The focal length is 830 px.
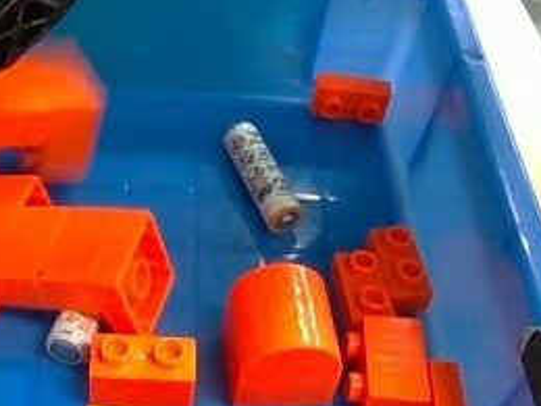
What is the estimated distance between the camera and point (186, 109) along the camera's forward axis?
32.8cm

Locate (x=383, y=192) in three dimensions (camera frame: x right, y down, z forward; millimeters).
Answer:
(41, -3, 309)

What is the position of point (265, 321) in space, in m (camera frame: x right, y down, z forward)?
(-0.002, 0.033, 0.226)

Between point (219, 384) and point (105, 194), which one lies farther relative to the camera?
point (105, 194)

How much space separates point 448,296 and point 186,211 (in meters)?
0.093

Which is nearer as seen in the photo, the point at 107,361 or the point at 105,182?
the point at 107,361

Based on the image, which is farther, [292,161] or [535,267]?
[292,161]

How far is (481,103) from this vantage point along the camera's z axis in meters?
0.266

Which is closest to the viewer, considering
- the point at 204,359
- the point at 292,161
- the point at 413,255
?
the point at 204,359

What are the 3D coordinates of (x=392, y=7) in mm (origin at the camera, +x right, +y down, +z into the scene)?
(44, -72, 326)

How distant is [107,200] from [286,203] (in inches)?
2.45

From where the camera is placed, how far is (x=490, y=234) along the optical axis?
24.0 cm

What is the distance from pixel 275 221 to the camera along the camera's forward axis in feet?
0.933

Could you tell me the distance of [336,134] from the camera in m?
0.331

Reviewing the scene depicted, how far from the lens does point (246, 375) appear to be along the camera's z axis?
0.224 m

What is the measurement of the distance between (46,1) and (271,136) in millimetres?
123

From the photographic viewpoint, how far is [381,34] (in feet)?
1.086

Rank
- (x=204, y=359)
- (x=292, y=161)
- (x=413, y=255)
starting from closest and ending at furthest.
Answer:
(x=204, y=359) < (x=413, y=255) < (x=292, y=161)

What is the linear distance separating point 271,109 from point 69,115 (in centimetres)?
9.5

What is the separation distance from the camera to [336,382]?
0.230m

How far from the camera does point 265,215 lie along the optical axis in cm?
28.6

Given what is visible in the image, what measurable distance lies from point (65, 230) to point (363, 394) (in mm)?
100

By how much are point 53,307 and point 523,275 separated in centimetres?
13.0
